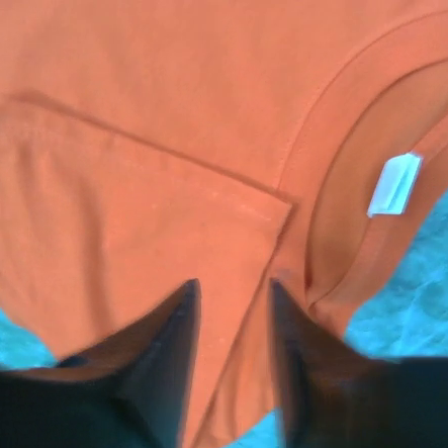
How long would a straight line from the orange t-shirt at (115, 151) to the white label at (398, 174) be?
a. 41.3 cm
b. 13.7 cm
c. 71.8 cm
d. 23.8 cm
b
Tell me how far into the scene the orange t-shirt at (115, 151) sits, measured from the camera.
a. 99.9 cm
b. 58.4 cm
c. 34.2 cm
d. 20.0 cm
d
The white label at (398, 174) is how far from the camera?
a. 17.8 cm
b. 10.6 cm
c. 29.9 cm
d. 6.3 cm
a
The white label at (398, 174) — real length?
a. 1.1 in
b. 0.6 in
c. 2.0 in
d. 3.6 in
a
